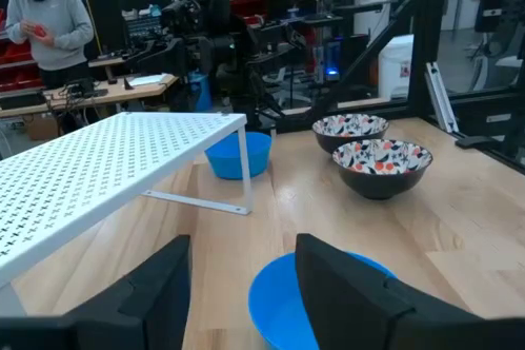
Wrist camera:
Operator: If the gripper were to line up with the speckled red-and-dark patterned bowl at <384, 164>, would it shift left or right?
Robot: right
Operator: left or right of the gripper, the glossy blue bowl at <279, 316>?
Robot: right
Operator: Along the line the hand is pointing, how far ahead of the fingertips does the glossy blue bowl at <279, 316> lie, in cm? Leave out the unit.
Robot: 14.5
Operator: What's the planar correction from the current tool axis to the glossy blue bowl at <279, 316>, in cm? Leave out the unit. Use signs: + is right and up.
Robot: (4.5, -14.6)
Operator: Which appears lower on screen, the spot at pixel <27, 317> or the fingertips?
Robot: the spot at pixel <27, 317>
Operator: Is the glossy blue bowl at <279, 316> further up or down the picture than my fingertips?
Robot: down
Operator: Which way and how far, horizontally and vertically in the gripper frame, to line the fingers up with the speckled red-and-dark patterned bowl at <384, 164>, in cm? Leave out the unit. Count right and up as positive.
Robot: (22.5, -7.0)
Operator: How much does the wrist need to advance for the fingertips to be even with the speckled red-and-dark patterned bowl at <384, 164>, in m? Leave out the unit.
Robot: 0.364
